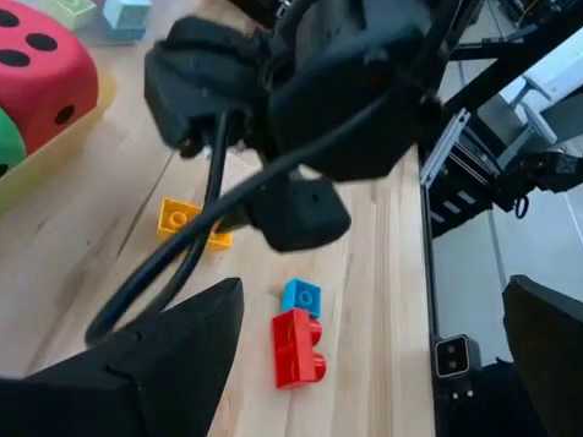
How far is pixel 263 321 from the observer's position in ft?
1.204

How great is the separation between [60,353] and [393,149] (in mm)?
251

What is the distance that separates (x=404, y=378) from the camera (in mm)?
425

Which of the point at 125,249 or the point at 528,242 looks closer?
the point at 125,249

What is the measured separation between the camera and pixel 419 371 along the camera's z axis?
0.443 metres

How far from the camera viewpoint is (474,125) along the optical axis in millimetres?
1891

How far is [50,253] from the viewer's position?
0.991 ft

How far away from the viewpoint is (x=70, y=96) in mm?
289

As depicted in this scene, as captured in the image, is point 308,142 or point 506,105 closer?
point 308,142

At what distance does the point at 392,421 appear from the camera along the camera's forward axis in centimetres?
38.8

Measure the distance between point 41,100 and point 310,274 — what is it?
0.896 feet

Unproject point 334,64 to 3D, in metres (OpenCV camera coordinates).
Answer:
(0.017, -0.058, 0.148)

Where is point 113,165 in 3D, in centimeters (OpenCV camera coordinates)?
(-15.3, -4.6, 36.4)

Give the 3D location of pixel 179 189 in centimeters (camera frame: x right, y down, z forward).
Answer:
(-10.4, -2.8, 38.9)

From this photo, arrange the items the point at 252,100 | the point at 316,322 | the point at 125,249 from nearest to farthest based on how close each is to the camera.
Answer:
the point at 252,100
the point at 125,249
the point at 316,322

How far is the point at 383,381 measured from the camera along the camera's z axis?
408mm

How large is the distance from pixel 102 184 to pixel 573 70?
4.172 metres

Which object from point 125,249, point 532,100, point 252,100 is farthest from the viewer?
point 532,100

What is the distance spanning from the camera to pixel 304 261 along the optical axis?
43.1cm

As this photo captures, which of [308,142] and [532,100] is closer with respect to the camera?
[308,142]

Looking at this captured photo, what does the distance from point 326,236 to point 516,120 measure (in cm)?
222.5

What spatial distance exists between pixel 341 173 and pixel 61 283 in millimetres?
227

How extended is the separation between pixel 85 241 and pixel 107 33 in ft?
0.773
